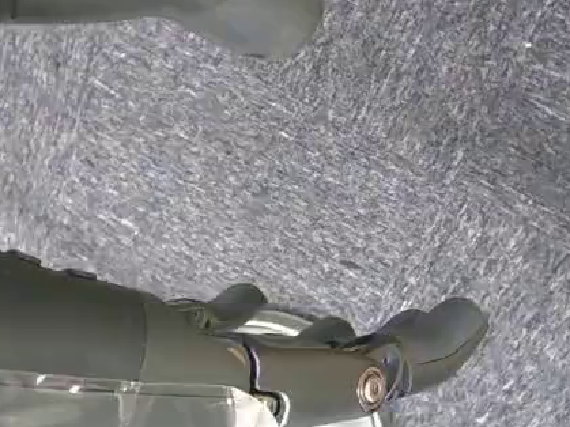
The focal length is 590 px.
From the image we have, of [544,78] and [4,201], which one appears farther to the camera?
[4,201]

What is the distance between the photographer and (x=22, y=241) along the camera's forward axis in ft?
3.192

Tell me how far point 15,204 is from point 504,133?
2.424 ft

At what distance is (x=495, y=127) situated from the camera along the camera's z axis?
2.039ft

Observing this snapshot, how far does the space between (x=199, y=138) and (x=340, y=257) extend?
240 millimetres

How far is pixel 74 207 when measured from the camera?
2.961 ft

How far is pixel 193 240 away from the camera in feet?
2.750

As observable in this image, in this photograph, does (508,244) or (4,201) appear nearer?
(508,244)

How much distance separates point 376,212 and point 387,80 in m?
0.162

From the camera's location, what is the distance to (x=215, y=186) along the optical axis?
31.14 inches

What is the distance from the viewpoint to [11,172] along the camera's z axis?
929mm

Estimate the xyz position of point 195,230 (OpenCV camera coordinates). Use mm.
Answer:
(-122, 23, 830)

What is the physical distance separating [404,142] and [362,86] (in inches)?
3.17

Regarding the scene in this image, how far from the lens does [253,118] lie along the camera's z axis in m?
0.733

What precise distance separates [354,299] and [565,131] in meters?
0.335

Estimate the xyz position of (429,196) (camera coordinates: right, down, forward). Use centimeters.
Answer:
(17.0, -2.0, 68.0)

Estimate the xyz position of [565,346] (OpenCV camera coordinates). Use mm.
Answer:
(329, 156, 676)

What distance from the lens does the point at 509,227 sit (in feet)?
2.147

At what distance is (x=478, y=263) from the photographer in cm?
68.5

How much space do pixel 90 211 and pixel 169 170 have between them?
0.163 metres
